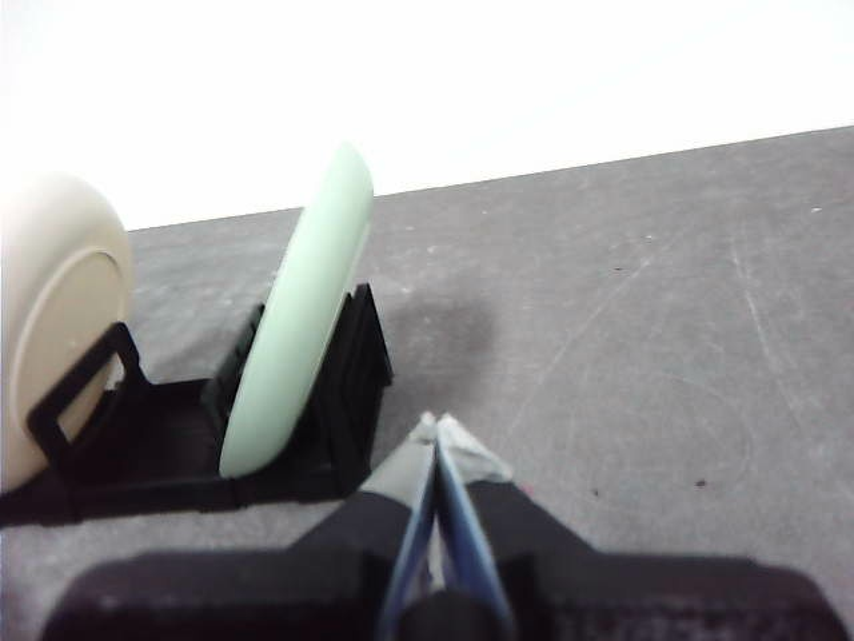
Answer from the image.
What length does the sage-green plate @ x=302, y=315 have, in mm? Leave out the unit.
172

The sage-green plate @ x=302, y=315 or the cream-white plate @ x=54, y=307, which one's closer?
sage-green plate

How far does the sage-green plate @ x=302, y=315 sit from the cream-white plate @ x=54, y=307, in mm? Leave out the unit.
166

